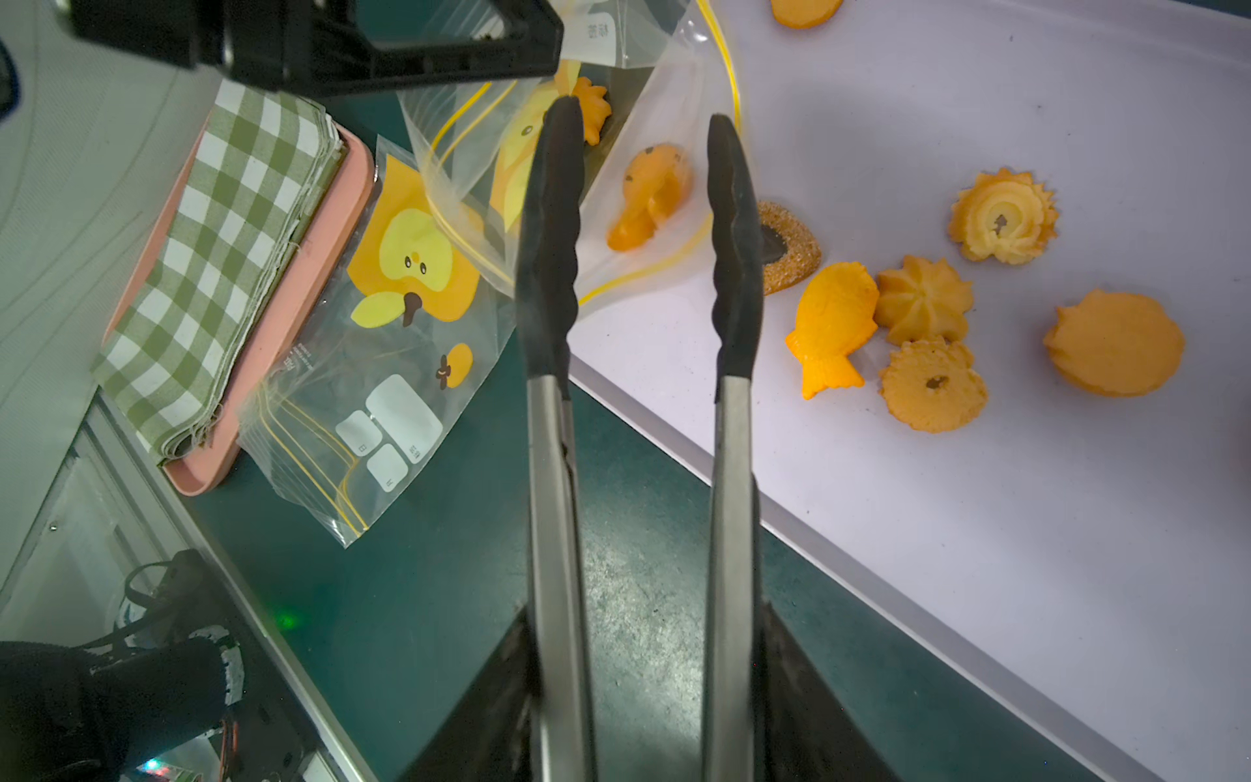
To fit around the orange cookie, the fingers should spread 35mm.
